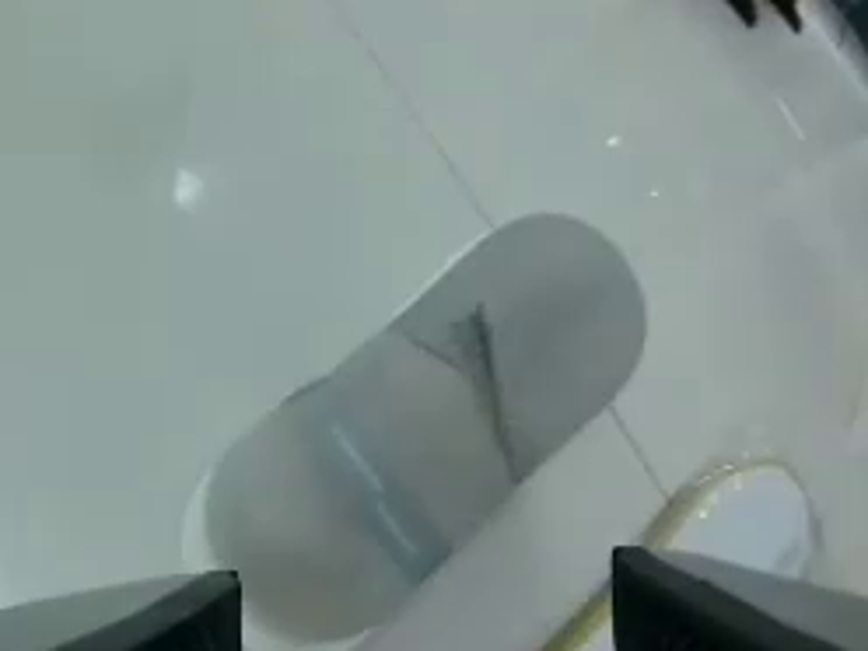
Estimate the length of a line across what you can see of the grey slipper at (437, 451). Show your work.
Physical size ≈ 10.3 cm
Edges: (348, 353), (494, 513)
Size in the image = √((494 − 348)² + (513 − 353)²) = 217 px
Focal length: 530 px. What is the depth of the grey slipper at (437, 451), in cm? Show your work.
Distance from the camera = focal length × physical size / size in the image = 530 × 10.3 / 217 = 25.2 cm
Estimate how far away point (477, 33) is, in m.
0.403
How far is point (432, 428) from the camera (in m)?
0.243
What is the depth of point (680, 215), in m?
0.443
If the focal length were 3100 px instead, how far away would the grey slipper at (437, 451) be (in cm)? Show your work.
Distance from the camera = focal length × physical size / size in the image = 3100 × 10.3 / 217 = 147.1 cm
